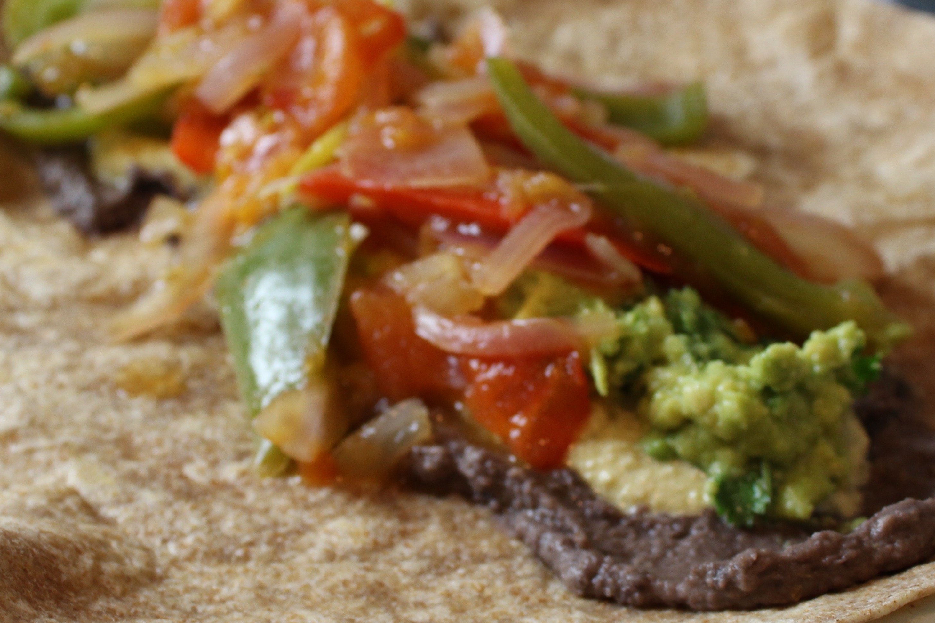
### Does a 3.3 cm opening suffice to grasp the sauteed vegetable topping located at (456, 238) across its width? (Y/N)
N

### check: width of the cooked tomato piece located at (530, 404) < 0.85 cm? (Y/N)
N

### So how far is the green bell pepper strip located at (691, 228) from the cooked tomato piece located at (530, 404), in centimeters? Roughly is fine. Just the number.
4

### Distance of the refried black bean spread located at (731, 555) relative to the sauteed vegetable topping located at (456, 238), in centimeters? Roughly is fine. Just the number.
7

